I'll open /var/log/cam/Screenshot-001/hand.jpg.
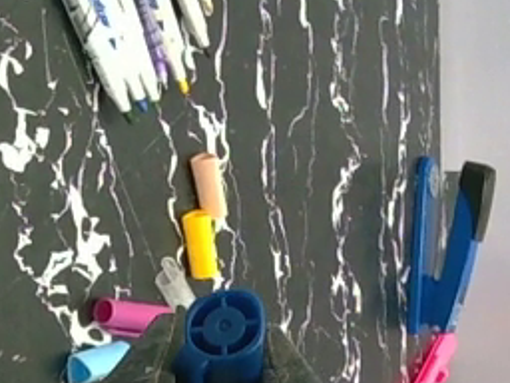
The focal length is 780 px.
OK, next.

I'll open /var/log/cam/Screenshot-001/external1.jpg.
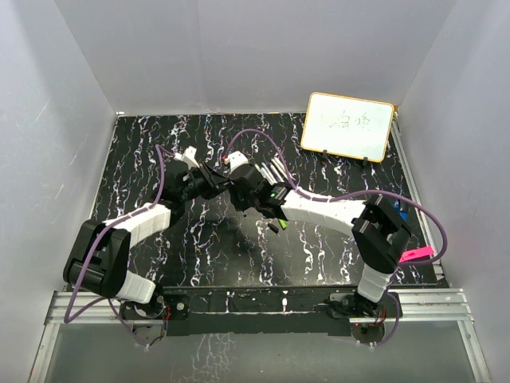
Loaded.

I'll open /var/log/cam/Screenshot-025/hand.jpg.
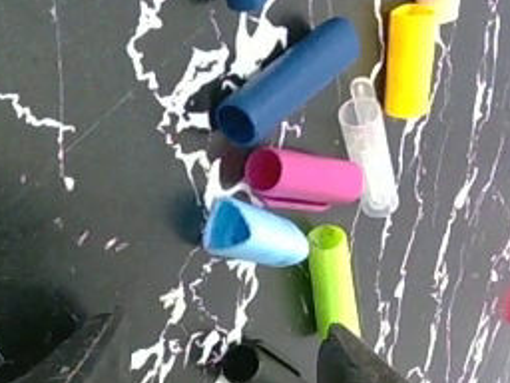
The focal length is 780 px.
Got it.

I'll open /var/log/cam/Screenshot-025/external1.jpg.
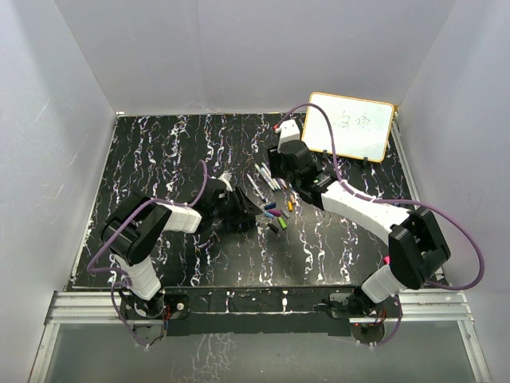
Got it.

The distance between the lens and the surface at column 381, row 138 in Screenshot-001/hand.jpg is 59.3 cm.
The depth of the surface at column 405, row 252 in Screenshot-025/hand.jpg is 28.2 cm.
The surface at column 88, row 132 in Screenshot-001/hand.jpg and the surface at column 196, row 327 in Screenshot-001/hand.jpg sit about 20.4 cm from each other.
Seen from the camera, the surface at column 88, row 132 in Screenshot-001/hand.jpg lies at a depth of 30.4 cm.
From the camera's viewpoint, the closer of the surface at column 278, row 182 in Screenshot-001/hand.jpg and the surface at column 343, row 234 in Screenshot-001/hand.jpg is the surface at column 278, row 182 in Screenshot-001/hand.jpg.
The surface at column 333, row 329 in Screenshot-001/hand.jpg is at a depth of 51.8 cm.
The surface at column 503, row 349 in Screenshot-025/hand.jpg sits 48.1 cm from the camera.
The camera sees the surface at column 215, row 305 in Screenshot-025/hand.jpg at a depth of 18.3 cm.
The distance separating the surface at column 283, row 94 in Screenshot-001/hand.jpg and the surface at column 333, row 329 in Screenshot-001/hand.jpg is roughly 16.5 cm.
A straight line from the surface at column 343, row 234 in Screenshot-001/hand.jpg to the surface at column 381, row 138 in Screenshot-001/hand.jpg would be 9.9 cm long.
